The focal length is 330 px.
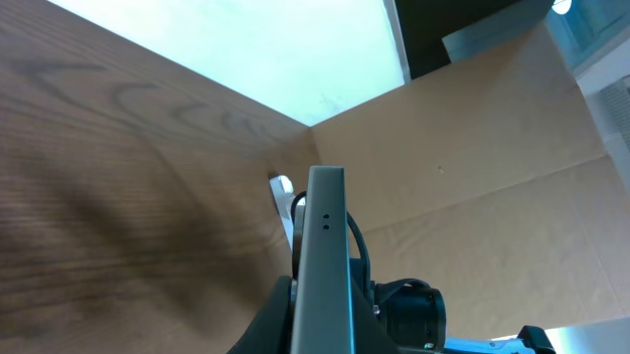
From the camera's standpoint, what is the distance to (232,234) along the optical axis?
547mm

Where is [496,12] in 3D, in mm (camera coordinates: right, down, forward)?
(536, -486, 952)

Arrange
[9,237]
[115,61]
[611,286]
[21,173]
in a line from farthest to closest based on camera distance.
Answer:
[611,286] > [115,61] > [21,173] > [9,237]

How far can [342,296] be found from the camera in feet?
0.244

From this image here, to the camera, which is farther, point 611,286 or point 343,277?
point 611,286

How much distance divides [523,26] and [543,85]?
0.607 feet

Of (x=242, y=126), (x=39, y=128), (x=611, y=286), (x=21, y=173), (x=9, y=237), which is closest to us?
(x=9, y=237)

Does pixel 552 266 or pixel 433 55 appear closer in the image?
pixel 552 266

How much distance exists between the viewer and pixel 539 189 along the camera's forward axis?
2.974ft

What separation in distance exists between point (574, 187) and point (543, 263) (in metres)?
0.227

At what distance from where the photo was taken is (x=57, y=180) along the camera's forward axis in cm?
31.9

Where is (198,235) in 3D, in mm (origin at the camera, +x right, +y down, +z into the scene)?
(-168, 85, 472)

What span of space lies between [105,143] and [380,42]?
621mm

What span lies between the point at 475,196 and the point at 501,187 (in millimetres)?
75

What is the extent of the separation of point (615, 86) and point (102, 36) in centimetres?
366.8

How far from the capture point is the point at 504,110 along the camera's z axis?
93.9 cm

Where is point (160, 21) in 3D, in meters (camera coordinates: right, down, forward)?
(-0.227, -0.229, 0.480)

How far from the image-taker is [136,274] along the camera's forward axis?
1.176ft

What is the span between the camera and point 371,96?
1.081 meters

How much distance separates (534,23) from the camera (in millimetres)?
920

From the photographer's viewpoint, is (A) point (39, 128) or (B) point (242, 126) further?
(B) point (242, 126)

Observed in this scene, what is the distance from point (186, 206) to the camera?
1.541 feet

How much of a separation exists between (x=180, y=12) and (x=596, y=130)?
1032 millimetres
